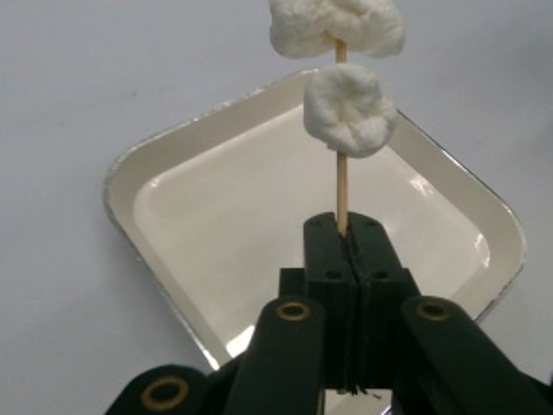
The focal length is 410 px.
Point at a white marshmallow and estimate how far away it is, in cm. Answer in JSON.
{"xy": [349, 112], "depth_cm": 9.6}
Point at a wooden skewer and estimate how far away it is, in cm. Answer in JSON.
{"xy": [339, 41], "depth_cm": 11.1}
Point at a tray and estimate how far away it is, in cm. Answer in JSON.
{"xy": [216, 188], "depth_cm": 19.5}
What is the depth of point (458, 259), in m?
0.19
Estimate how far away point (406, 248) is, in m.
0.19
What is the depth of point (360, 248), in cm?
9.3
